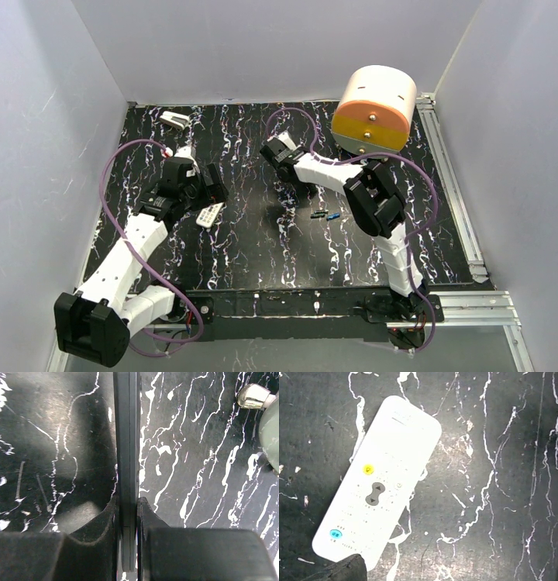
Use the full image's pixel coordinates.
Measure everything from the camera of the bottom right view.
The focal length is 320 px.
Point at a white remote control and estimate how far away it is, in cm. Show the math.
Position in the image: (378, 492)
Edges: (348, 470), (408, 500)
Apparent size = sqrt((408 - 348)^2 + (500 - 470)^2) = 67 px
Actual size: about 4.8 cm
Distance = focal length * actual size / apparent size = 320 * 4.8 / 67 = 22.9 cm
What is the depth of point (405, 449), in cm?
24.1
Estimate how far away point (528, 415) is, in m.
0.30
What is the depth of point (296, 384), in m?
0.23
